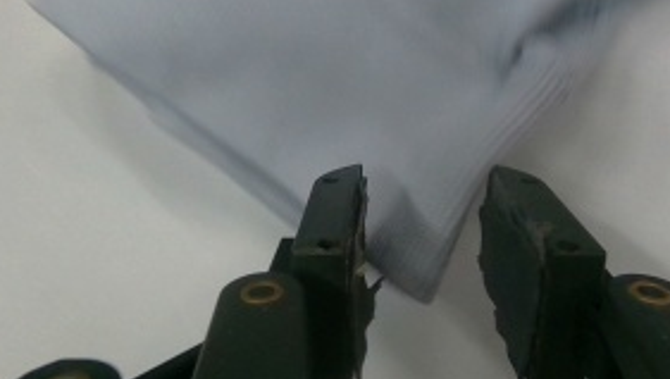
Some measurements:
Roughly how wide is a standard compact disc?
A standard compact disc is 12 centimetres across.
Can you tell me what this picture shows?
It shows the two dark jaws of your gripper on either side of a corner of pale blue-grey fabric lying on a white surface.
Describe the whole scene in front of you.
A piece of pale blue-grey fabric lies on a plain white surface, with one corner pointing towards you. My two dark gripper jaws are open, one on each side of that corner. The fabric is a little rumpled towards the upper right, and the image is slightly blurry.
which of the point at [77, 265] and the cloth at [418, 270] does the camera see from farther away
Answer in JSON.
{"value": "point at [77, 265]"}
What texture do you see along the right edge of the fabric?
It has fine lines running along the edge.
